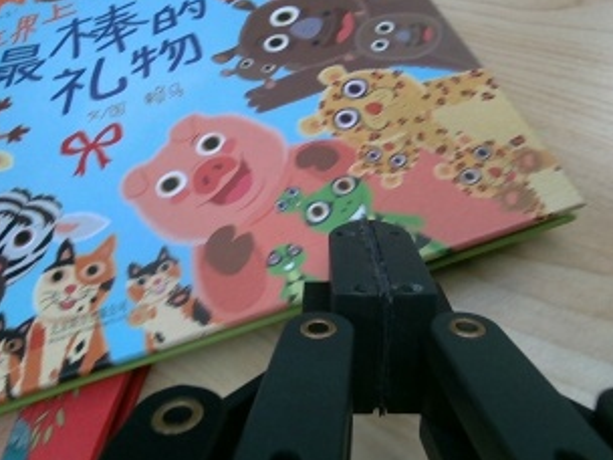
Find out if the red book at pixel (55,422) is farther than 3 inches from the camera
yep
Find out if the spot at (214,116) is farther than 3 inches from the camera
yep
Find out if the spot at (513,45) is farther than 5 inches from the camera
yep
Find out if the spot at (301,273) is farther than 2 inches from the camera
yep
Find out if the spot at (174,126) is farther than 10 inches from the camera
nope
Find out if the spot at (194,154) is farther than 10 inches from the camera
nope
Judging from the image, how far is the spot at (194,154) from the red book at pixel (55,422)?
around 3.3 inches
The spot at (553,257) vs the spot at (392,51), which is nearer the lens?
the spot at (553,257)
